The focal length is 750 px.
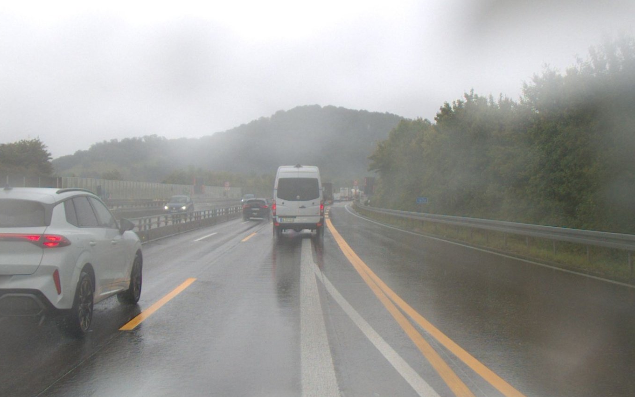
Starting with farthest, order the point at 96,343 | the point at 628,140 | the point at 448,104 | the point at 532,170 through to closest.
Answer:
the point at 448,104 > the point at 532,170 > the point at 628,140 > the point at 96,343

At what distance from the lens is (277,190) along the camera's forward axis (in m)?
28.0

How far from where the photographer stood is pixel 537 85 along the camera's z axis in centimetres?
3336

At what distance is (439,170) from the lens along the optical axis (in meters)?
50.3

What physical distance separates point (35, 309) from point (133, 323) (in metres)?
2.04

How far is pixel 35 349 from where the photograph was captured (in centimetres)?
692

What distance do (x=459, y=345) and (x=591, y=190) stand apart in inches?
751

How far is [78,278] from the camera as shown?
7.23 meters

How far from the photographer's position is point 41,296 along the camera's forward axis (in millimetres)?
6909

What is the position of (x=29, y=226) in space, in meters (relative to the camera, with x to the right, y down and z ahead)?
(-2.73, 0.25, 7.10)

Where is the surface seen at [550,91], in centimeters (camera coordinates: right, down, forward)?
(894, -393, 2899)

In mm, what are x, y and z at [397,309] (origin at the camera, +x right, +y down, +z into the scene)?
(1103, 1451, 10392)

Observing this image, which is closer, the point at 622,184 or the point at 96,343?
the point at 96,343

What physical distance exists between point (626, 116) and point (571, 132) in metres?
3.19

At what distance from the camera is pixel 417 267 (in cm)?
3701

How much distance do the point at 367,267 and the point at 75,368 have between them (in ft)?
32.3

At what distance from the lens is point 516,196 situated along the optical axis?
109 ft

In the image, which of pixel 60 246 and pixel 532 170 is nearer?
pixel 60 246

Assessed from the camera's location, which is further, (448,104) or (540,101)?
(448,104)

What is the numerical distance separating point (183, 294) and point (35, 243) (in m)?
4.74

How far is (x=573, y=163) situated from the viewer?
88.0 feet

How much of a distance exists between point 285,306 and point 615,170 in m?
12.2

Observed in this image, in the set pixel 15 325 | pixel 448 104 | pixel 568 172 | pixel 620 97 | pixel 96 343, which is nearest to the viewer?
pixel 15 325
